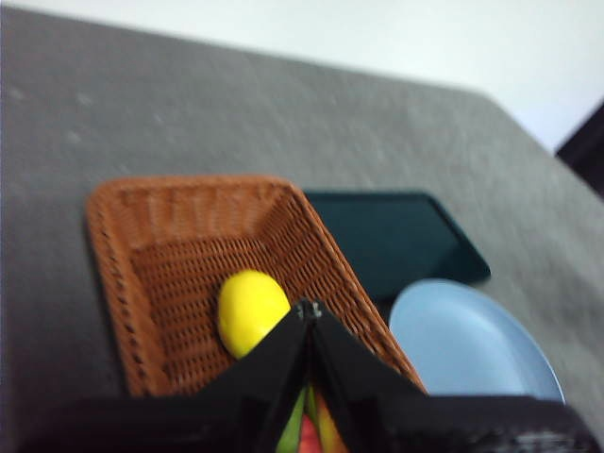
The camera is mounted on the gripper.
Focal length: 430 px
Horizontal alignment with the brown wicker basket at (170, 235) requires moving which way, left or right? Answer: Left
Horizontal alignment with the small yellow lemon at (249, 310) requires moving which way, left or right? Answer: Left
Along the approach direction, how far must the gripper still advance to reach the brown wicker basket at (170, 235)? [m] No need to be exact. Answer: 0.25 m
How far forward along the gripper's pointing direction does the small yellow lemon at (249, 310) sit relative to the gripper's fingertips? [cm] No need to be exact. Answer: 16 cm
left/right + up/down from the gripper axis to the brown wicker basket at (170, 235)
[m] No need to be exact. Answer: Left 0.13 m / down 0.07 m
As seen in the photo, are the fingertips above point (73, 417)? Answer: Yes
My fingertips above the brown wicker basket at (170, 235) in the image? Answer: No
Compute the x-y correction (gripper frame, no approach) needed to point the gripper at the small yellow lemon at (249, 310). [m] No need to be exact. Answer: Left 0.04 m / down 0.09 m
